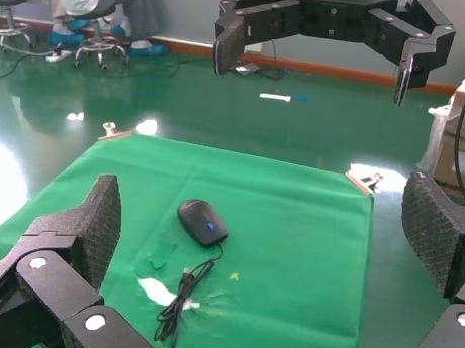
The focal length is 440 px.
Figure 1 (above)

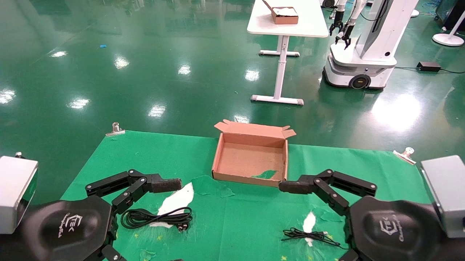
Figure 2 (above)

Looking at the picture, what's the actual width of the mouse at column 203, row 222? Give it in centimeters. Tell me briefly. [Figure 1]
About 6.3 cm.

